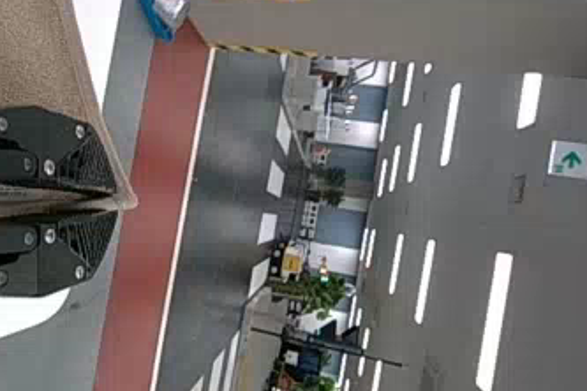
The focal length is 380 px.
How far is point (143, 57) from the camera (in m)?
2.055
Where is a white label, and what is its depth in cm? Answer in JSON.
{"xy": [570, 159], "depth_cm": 242.7}
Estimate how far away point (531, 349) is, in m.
2.782
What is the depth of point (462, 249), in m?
4.504
